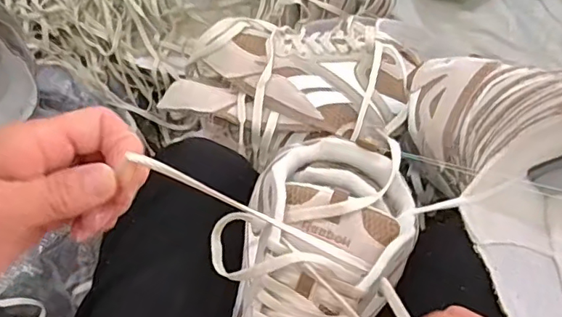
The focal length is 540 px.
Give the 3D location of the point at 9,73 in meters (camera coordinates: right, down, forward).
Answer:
(-0.353, -0.110, 0.693)

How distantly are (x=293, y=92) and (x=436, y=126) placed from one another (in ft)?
0.435

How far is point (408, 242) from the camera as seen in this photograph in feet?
1.212

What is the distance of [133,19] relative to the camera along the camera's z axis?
2.588ft

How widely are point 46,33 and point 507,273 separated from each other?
690 mm

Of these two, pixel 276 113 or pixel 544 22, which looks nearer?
pixel 276 113

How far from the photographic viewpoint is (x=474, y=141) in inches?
17.77

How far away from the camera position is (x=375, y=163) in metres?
0.397

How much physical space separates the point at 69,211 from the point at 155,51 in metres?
0.583

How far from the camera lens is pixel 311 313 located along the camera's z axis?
361 millimetres

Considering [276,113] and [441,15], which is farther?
[441,15]

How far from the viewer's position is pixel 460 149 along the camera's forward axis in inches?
18.04

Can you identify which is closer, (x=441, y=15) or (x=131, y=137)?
(x=131, y=137)

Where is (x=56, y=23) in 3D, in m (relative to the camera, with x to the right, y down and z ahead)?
(-0.329, -0.197, 0.783)

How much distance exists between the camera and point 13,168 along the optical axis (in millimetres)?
228

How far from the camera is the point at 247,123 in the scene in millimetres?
497

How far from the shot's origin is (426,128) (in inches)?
19.21

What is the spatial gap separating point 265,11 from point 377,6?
0.159 m

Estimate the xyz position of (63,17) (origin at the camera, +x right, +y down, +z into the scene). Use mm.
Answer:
(-319, -207, 785)

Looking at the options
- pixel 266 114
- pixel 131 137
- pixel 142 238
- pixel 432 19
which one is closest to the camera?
pixel 131 137

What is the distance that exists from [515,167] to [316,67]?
20.2cm

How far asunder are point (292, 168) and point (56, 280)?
15.91 inches

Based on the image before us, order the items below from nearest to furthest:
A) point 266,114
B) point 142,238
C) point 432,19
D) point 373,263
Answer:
point 373,263 < point 142,238 < point 266,114 < point 432,19
